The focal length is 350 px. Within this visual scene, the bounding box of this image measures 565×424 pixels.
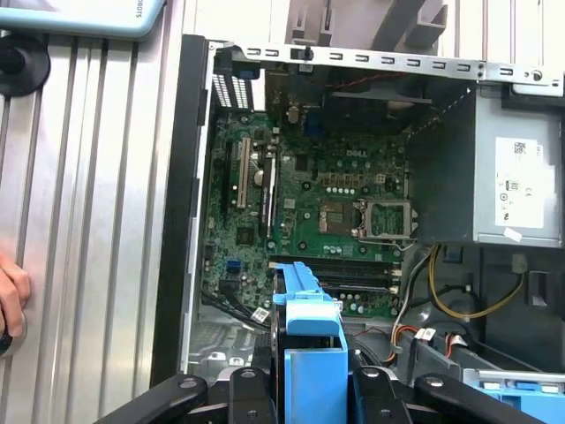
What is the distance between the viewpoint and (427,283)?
41.2 cm

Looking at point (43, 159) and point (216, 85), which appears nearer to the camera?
point (216, 85)

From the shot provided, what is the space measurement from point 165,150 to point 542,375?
458 mm

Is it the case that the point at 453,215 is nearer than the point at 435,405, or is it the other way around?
the point at 435,405

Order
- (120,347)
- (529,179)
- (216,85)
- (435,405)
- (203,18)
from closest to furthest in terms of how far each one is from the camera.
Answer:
(435,405), (529,179), (216,85), (120,347), (203,18)

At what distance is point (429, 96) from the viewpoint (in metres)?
0.315

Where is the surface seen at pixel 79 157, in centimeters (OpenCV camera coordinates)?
(-26.2, -7.6, 45.3)

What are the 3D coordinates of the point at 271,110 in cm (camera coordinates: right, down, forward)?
(-1.1, -12.7, 42.2)

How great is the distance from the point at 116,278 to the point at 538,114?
0.489 m

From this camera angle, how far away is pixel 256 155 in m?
0.438

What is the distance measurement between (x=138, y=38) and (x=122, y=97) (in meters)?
0.078

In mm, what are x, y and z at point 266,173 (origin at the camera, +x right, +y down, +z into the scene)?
(-15, -44, 369)

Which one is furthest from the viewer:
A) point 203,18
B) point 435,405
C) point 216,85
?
point 203,18

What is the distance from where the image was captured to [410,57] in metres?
0.293

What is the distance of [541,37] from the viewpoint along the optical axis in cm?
48.7

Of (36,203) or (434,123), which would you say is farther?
(36,203)

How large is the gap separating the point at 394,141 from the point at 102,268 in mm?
404

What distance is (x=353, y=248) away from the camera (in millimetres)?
433

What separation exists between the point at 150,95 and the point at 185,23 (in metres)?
0.112

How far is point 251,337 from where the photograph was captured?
0.356 m

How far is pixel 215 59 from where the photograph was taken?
0.991 feet

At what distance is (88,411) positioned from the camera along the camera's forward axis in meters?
0.427

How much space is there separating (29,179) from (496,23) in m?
0.669
